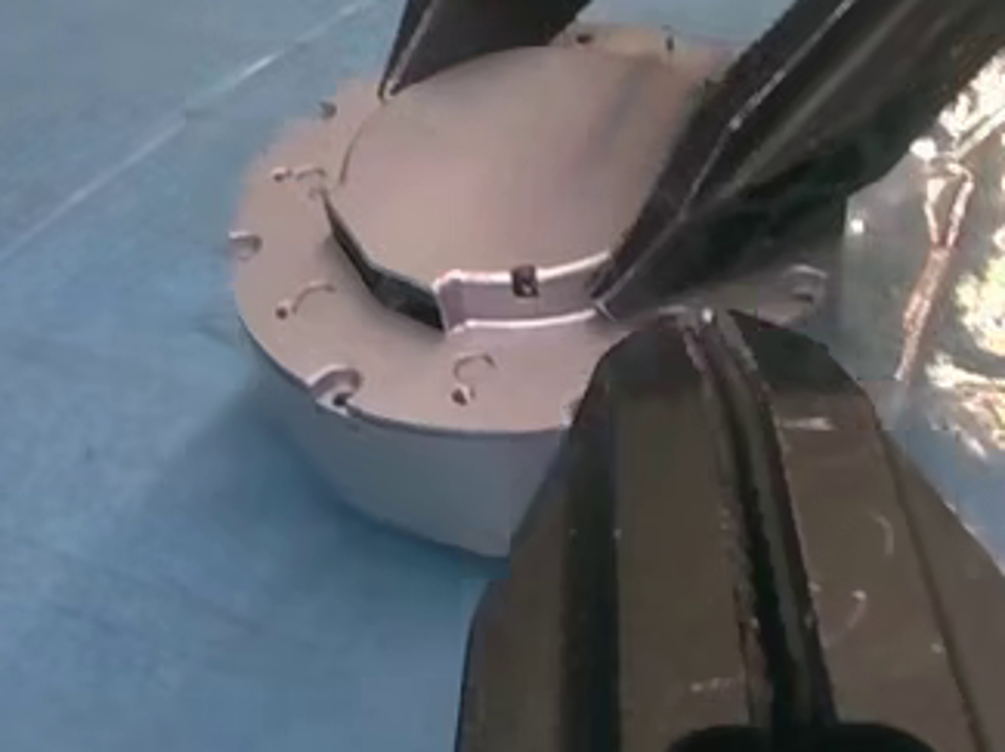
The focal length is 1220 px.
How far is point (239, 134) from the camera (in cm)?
27.6
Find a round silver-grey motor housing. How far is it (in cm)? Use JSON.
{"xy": [425, 233], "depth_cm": 16.9}
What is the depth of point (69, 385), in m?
0.210
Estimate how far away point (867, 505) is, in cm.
7.1
